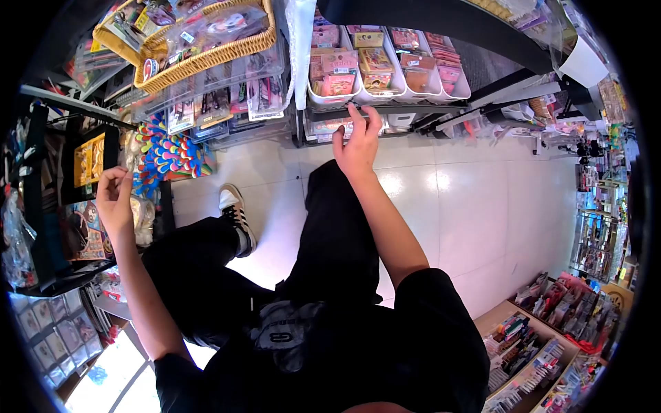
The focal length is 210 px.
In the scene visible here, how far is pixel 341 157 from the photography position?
1.353 feet

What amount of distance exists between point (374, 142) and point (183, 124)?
401 millimetres

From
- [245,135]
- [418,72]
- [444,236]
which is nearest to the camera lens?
[418,72]

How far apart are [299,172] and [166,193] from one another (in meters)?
0.560

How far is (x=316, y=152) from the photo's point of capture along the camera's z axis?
802mm

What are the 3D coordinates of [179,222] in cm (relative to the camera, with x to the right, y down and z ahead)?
(-62.9, 6.0, 78.4)

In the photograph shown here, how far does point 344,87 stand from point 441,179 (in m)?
0.741

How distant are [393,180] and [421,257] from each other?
0.546 meters

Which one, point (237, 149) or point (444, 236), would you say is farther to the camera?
point (444, 236)

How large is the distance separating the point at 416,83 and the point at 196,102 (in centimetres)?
48.9

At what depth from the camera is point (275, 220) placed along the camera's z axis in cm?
81.7

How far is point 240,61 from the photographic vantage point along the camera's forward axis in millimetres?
353

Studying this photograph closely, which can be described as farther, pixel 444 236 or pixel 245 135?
pixel 444 236

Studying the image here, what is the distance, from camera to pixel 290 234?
0.825 meters

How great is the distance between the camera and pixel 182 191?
2.509 feet

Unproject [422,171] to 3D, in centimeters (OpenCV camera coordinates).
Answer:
(45.4, -17.0, 87.2)

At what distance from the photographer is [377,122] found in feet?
1.142

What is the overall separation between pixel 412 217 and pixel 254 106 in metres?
0.815

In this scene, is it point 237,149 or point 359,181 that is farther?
point 237,149

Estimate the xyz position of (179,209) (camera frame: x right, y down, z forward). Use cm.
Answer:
(-62.3, 0.3, 77.6)

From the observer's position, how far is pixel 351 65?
31.2 cm

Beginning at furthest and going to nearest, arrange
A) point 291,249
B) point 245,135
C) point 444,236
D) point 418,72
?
point 444,236 > point 291,249 > point 245,135 > point 418,72

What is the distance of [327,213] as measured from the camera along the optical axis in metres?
0.513
